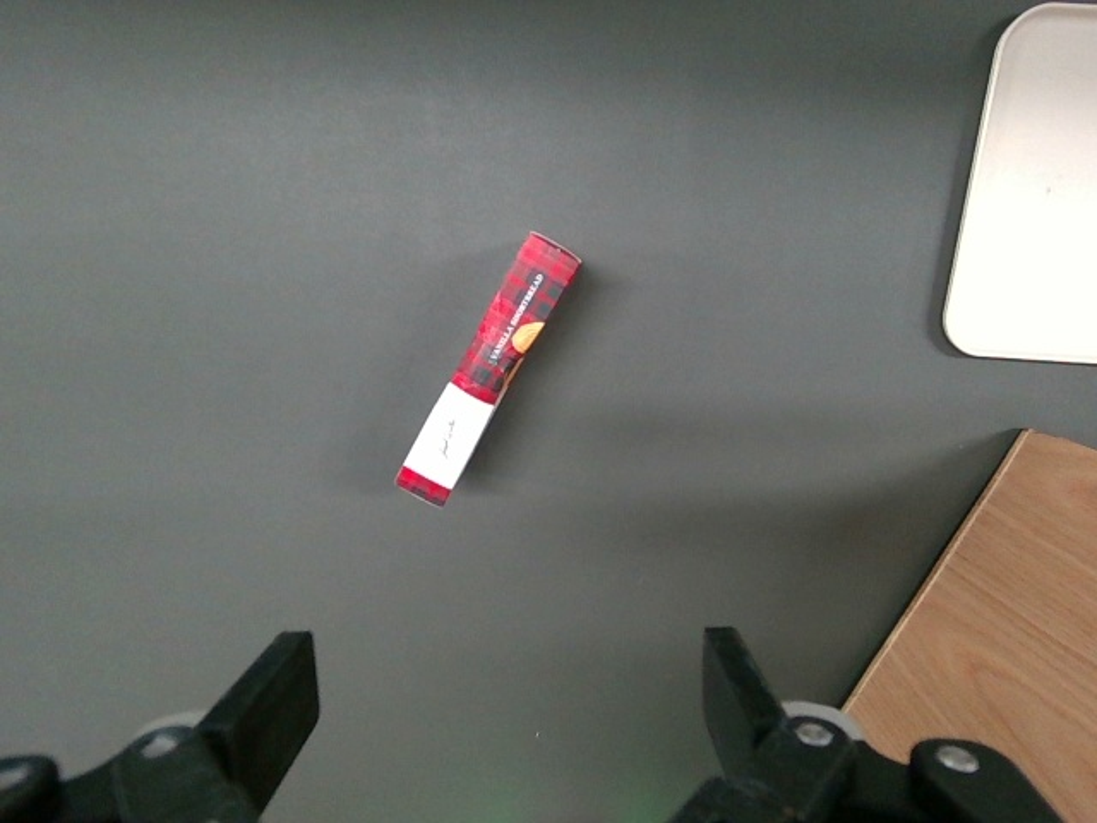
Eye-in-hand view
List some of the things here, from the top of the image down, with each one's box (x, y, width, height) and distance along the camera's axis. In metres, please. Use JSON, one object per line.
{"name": "white plastic tray", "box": [944, 3, 153, 360], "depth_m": 0.538}
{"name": "red plaid box", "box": [396, 233, 185, 273], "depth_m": 0.450}
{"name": "wooden board", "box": [845, 430, 252, 391], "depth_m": 0.507}

